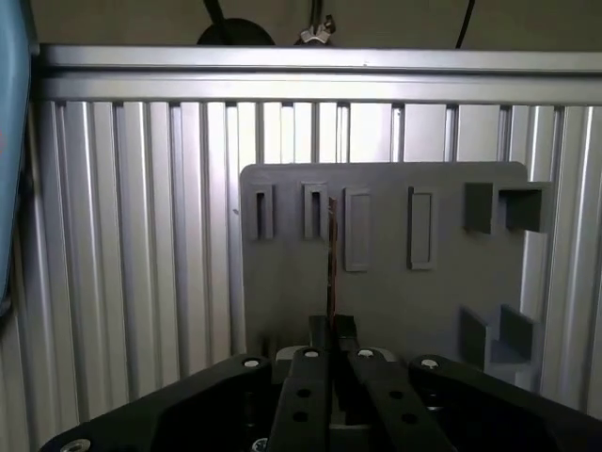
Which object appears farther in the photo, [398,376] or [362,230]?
[362,230]

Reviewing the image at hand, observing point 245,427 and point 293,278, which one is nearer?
point 245,427

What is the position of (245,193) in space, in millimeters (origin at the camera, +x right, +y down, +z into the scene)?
(-39, -25, 258)

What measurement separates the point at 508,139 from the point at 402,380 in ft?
0.781

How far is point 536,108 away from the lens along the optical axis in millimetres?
267

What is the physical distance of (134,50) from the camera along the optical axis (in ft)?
0.829

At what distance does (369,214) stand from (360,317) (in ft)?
0.255

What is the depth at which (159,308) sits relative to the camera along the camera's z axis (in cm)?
27.7

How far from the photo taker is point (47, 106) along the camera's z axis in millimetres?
257

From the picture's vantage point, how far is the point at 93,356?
28.0cm

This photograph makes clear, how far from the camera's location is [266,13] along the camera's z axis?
1024mm

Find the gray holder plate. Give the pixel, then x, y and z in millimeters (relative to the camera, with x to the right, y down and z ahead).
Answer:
(433, 283), at (97, 40, 273)

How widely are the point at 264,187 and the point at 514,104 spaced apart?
0.190 meters

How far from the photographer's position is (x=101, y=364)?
0.281 meters

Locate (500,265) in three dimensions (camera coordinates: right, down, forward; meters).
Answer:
(0.148, 0.026, 0.274)

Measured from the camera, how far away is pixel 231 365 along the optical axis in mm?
108

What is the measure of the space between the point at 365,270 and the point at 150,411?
0.664 ft

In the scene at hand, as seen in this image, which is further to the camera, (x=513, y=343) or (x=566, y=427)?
(x=513, y=343)
